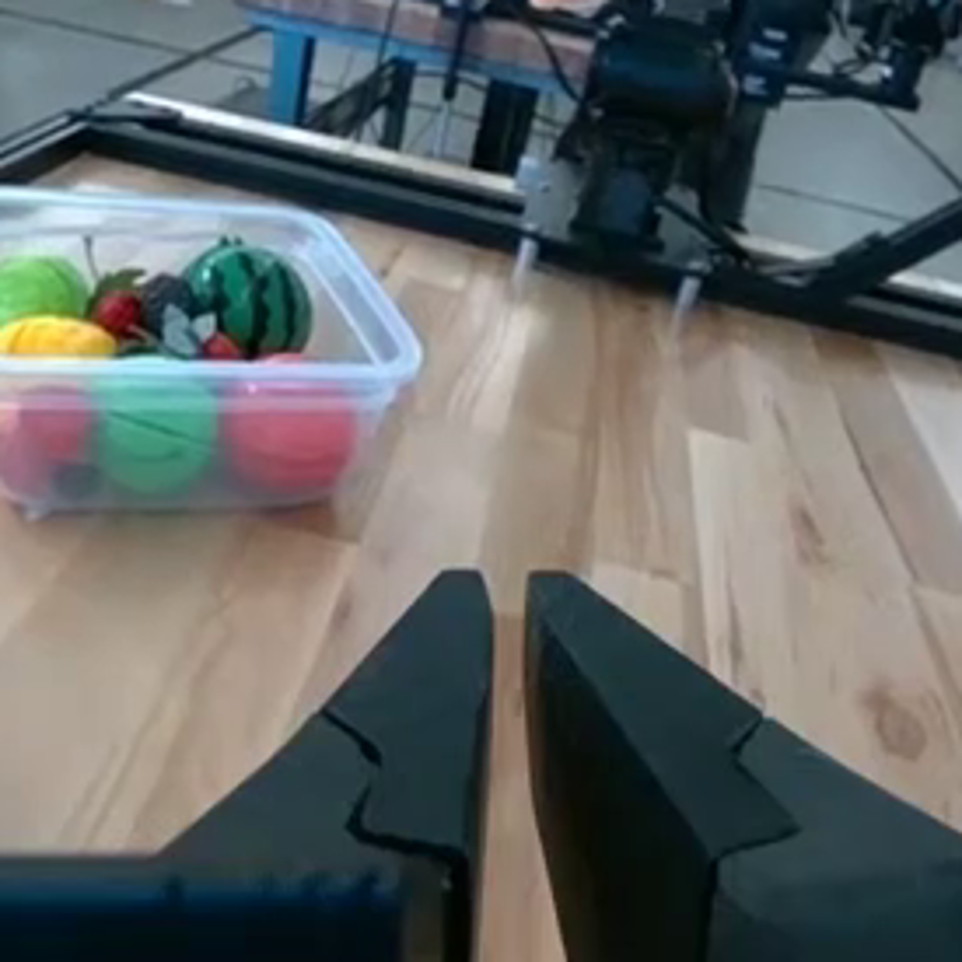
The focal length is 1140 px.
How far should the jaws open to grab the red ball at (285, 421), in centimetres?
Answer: roughly 4.9 centimetres
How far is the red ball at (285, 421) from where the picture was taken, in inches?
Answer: roughly 15.7 inches
